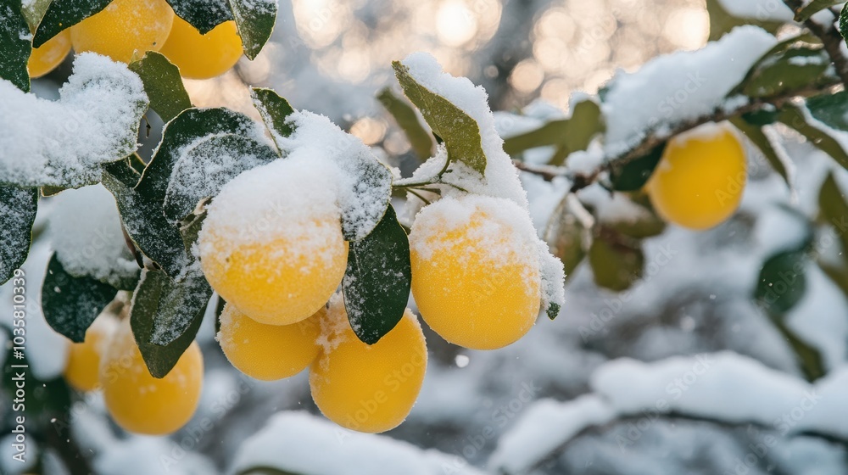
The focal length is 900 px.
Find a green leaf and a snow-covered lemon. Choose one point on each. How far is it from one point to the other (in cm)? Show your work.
Green leaf: pixel (377, 280), depth ≈ 41.5 cm
Snow-covered lemon: pixel (276, 240), depth ≈ 36.8 cm
Offset across the image ≈ 4.3 cm
Depth offset = 41.5 - 36.8 = 4.7 cm
Distance = sqrt(offset across the image^2 + depth offset^2) = sqrt(4.3^2 + 4.7^2) = 6.4 cm
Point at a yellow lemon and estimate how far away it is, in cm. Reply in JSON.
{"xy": [476, 271], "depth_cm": 40.5}
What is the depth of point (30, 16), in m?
0.408
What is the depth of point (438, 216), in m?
0.422
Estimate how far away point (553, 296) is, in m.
0.444
